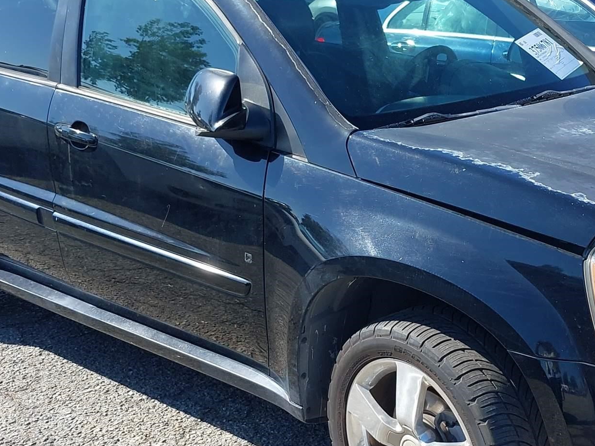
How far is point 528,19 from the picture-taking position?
12.9 ft

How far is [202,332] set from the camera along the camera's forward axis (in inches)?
132

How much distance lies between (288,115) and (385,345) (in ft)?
2.56

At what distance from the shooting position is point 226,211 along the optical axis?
10.2 ft

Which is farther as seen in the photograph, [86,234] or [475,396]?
[86,234]

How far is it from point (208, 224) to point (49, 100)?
3.17 ft

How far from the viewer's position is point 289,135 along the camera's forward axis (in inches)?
117

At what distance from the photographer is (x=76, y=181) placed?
3.62m

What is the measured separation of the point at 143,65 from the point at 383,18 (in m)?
0.86

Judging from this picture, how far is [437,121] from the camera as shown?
2992mm

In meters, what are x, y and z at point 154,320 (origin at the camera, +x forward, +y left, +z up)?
(3.55, 0.50, -0.35)

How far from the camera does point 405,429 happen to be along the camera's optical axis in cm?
273

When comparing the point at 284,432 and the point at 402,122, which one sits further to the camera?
the point at 284,432

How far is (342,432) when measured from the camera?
9.58 feet

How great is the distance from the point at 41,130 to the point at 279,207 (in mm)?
1233

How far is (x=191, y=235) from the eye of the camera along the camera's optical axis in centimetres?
322

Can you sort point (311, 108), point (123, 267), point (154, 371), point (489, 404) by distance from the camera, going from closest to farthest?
point (489, 404) → point (311, 108) → point (123, 267) → point (154, 371)

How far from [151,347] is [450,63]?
1.45 m

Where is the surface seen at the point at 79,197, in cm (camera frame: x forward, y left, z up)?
(363, 78, 9)

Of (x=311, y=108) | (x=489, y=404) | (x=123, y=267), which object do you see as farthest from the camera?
(x=123, y=267)

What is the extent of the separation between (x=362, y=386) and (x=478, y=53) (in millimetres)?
1403

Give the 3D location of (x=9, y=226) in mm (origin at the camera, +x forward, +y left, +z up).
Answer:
(4043, 1146, -14)

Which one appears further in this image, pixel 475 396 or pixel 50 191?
pixel 50 191
